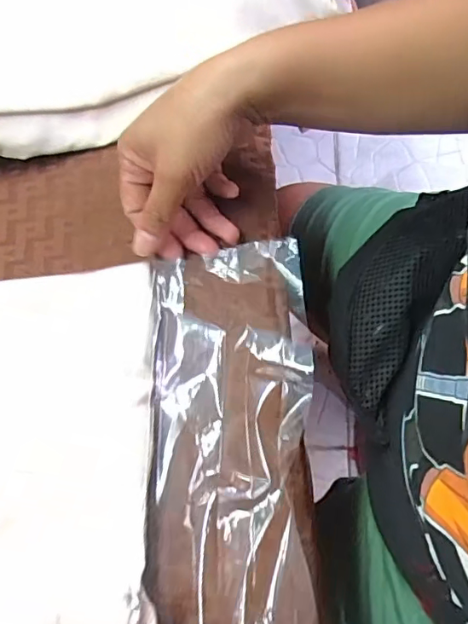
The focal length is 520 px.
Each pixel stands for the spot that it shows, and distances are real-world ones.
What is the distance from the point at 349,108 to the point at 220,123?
0.256 ft

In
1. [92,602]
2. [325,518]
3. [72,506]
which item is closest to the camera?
[92,602]

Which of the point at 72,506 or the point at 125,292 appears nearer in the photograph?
the point at 72,506

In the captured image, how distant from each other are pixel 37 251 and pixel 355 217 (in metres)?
0.302

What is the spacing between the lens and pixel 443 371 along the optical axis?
0.915 feet

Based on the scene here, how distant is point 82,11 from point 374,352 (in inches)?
12.44

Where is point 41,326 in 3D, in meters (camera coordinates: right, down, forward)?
(-0.117, 0.007, 0.336)

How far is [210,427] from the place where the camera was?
0.996 feet

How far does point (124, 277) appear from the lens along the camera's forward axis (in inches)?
13.07

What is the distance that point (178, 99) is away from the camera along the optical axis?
0.276 m

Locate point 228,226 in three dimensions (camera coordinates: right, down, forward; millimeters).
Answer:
(-2, -56, 331)

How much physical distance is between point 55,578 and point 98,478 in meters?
0.046

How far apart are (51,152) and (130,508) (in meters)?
0.238

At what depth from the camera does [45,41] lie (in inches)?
14.02

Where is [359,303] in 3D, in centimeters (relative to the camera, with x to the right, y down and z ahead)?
(8.8, -0.8, 35.8)

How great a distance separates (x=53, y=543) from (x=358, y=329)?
0.215 meters

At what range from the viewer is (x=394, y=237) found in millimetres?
366

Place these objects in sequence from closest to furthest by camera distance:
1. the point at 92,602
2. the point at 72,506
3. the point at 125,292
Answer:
1. the point at 92,602
2. the point at 72,506
3. the point at 125,292

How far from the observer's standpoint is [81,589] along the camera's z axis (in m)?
0.271

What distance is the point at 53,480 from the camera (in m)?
0.302

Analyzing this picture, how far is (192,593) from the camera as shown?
0.294 meters

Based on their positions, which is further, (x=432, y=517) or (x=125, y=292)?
(x=125, y=292)

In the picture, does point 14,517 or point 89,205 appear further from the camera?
point 89,205
